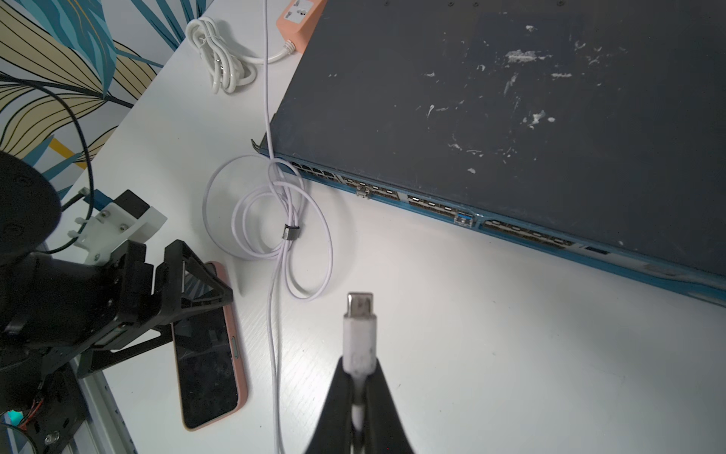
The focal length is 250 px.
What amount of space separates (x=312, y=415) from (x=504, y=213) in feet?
0.751

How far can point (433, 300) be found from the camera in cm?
22.6

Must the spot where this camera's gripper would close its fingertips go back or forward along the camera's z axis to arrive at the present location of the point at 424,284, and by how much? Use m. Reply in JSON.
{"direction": "forward", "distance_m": 0.137}

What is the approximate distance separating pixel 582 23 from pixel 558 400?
275 millimetres

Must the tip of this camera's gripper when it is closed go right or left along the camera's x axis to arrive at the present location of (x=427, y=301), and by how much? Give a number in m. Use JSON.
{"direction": "right", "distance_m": 0.061}

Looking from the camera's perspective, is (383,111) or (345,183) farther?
(345,183)

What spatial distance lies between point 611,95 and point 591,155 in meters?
0.048

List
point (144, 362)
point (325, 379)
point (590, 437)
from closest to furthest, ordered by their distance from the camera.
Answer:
point (590, 437) < point (325, 379) < point (144, 362)

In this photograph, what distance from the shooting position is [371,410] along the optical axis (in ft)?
0.224

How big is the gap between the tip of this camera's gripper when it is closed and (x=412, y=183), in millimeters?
152

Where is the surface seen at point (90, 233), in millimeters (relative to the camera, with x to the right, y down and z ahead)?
(-228, 7, 217)

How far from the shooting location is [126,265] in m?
0.189

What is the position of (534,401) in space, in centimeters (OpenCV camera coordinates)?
(13.1, 12.2, 18.7)

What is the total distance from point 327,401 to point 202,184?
36.0cm

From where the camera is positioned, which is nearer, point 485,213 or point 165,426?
point 485,213

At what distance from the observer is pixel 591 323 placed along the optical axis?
19.0 centimetres

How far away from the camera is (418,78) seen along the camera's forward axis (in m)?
0.240

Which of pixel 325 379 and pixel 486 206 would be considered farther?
pixel 325 379

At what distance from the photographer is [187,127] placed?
39.4 centimetres

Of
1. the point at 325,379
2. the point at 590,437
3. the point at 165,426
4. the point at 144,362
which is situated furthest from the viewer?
the point at 144,362

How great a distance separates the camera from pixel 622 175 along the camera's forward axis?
171 millimetres

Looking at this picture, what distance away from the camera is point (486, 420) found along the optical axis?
7.59 inches

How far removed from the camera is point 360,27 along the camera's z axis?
10.95 inches

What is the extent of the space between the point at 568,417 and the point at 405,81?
282mm

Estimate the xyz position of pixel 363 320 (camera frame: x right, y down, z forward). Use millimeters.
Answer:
(2, 27, 76)

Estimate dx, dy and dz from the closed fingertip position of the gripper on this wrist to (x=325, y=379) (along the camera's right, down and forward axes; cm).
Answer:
(-3.0, 8.3, 14.0)
